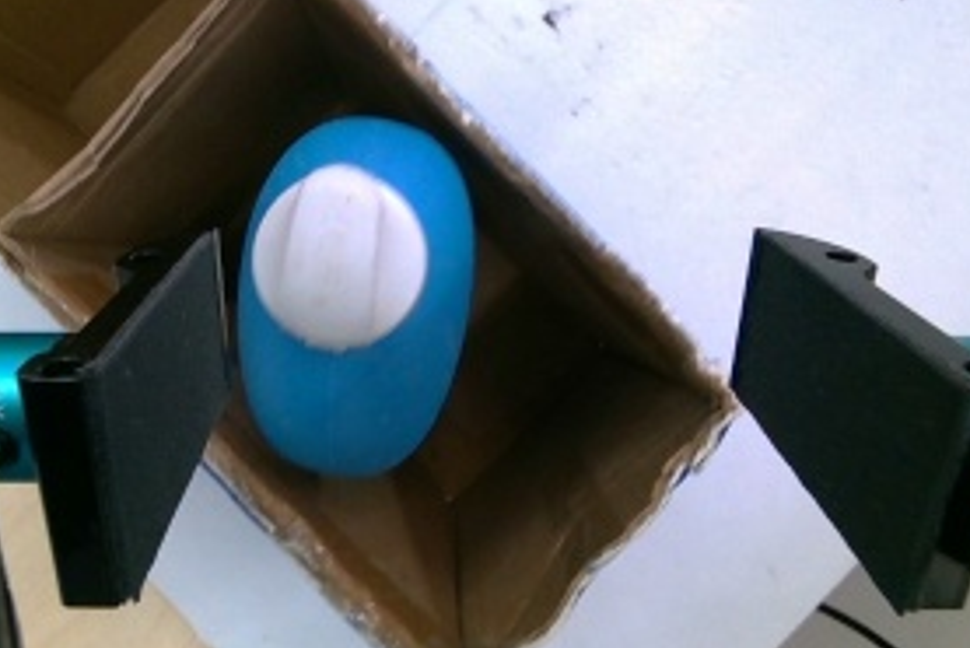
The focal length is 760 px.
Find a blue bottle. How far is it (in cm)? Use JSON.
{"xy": [355, 302], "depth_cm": 13.7}
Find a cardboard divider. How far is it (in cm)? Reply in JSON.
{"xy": [148, 131], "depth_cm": 19.4}
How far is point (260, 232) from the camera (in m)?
0.140
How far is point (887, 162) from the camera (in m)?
0.328
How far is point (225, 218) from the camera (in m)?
0.319
